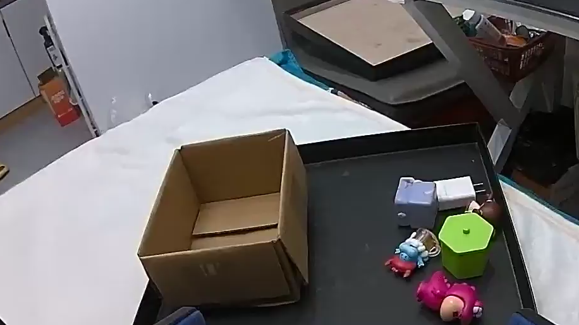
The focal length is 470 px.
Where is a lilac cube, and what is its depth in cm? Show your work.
Location: (416, 195)
Endpoints: (414, 228), (417, 180)
Size in the image = √((417 - 414)² + (228 - 180)²) = 48 px
True size ≈ 5.2 cm
Depth = focal length · true size / size in the image = 470 · 5.2 / 48 = 50.9 cm
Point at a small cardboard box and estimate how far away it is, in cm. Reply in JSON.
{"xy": [241, 216], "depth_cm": 56.5}
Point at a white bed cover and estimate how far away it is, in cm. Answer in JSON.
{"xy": [48, 259], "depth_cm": 58.5}
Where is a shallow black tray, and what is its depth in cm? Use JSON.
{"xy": [357, 324], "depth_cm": 43.3}
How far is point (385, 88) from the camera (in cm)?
82.1
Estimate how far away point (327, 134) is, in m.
0.699
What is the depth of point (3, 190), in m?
1.674
